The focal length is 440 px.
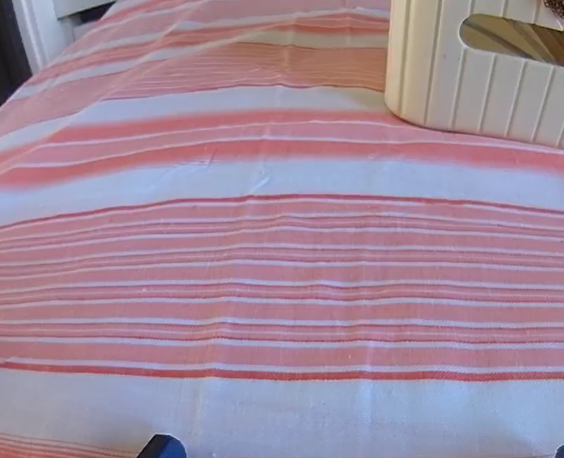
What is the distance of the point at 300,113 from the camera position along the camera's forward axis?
0.234 m

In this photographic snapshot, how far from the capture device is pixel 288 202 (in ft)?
0.591

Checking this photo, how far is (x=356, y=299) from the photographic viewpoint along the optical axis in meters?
0.140

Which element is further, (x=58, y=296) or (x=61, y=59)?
(x=61, y=59)

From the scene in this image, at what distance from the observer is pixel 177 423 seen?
0.377 ft

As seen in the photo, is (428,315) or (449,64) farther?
(449,64)

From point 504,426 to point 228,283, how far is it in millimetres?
100

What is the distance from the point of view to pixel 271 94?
256mm

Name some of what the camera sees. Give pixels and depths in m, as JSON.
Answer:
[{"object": "white holder box", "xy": [537, 37], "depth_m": 0.169}, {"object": "striped cloth", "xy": [241, 303], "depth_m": 0.144}]

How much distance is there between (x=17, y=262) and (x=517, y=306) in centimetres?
20.7

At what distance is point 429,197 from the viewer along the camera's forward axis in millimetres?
174

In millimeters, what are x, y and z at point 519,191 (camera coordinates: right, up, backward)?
(102, 20, -175)

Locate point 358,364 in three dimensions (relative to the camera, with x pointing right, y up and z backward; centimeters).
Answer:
(2.2, -3.9, -12.2)

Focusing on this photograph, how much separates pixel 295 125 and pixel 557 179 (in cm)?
13.2

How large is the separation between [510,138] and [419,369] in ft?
0.491

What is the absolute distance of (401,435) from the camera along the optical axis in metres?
0.104

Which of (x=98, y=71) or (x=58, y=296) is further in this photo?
(x=98, y=71)

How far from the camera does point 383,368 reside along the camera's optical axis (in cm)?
12.0
